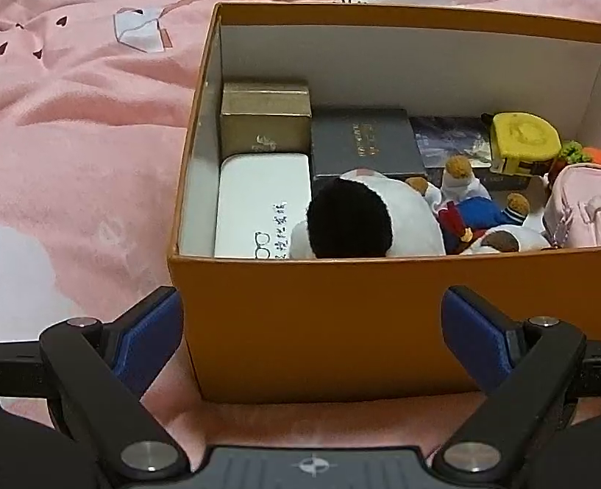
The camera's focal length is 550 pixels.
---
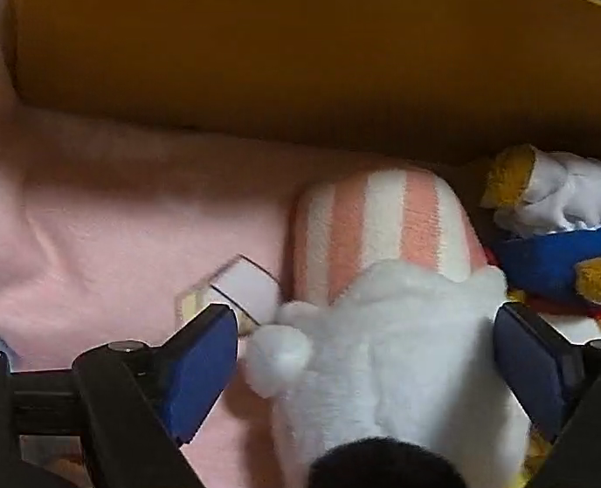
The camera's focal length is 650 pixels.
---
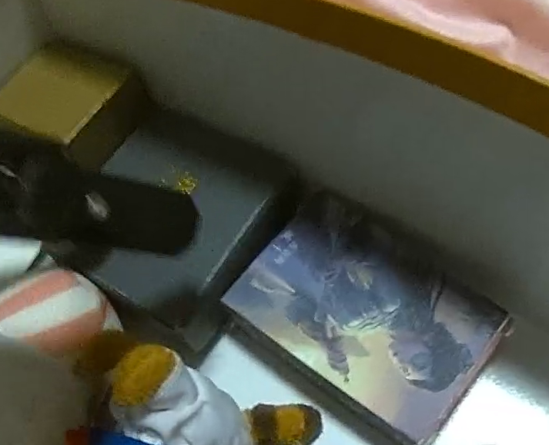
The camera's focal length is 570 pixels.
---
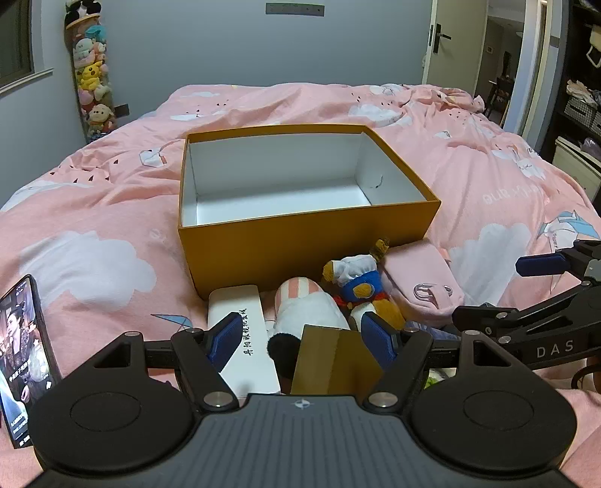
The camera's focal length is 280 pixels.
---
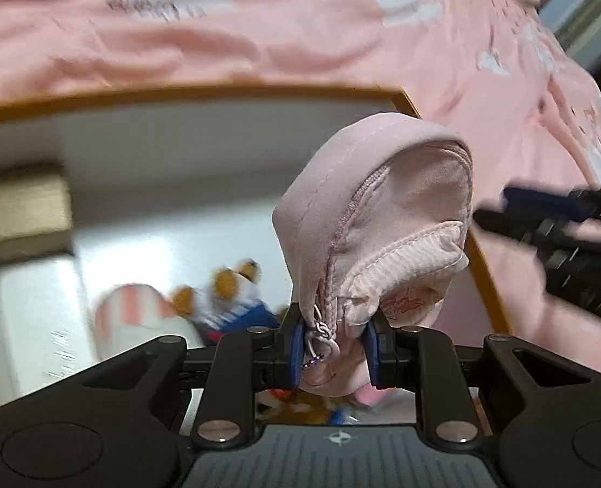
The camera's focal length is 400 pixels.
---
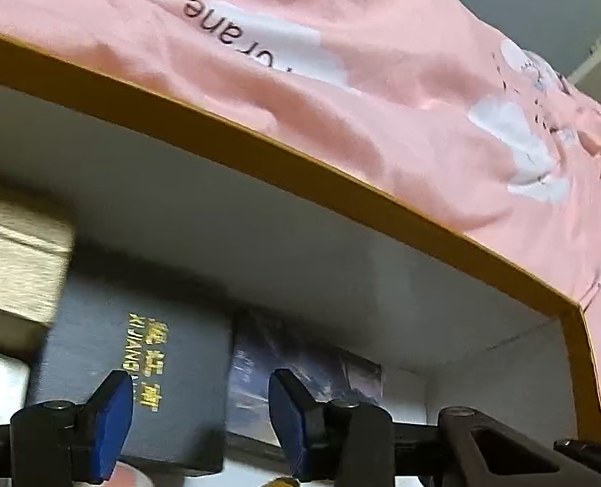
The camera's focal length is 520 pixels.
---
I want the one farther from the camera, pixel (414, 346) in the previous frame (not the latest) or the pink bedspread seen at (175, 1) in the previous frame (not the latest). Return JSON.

{"answer": "pink bedspread seen at (175, 1) in the previous frame (not the latest)"}

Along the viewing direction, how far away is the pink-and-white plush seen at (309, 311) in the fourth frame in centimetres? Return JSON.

{"answer_cm": 24.9}

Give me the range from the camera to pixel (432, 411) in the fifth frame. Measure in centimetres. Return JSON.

{"answer_cm": 6.6}

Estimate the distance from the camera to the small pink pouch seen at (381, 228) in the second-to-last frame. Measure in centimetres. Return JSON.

{"answer_cm": 11.5}

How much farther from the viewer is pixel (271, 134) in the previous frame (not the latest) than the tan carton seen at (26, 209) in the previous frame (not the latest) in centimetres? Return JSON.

{"answer_cm": 8.2}

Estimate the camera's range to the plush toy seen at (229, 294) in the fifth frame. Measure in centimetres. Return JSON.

{"answer_cm": 22.3}

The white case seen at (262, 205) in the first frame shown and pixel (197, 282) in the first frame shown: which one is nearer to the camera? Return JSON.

{"answer": "pixel (197, 282) in the first frame shown"}

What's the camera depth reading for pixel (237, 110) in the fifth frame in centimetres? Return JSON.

{"answer_cm": 23.0}

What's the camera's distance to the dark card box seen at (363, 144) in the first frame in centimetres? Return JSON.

{"answer_cm": 35.3}

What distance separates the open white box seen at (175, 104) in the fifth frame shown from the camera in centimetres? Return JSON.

{"answer_cm": 20.5}

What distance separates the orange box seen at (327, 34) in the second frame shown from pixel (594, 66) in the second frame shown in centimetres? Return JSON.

{"answer_cm": 7.4}

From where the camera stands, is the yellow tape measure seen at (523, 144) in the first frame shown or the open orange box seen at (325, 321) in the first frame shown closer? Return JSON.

{"answer": "open orange box"}

